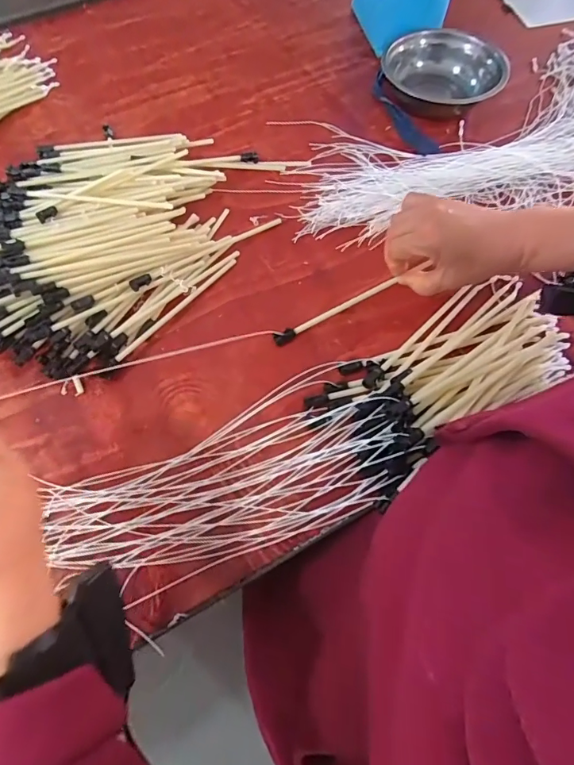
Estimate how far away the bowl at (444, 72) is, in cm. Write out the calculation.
Edges: (382, 57), (509, 76)
Physical size ~ 18.1 cm
Size in pixels = sqrt((509 - 382)**2 + (76 - 57)**2) = 128 px
Focal length ~ 450 px
Depth = focal length * physical size / size in pixels = 450 * 18.1 / 128 = 63.6 cm
